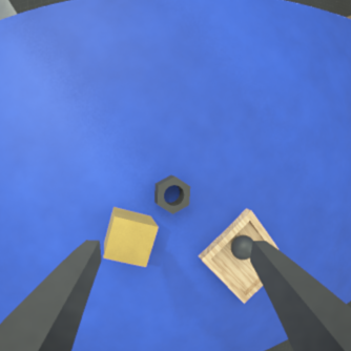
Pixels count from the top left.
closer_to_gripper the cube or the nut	The cube.
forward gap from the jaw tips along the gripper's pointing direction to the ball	12 centimeters.
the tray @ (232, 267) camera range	29 centimeters.
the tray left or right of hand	Right.
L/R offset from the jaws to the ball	Right by 8 centimeters.
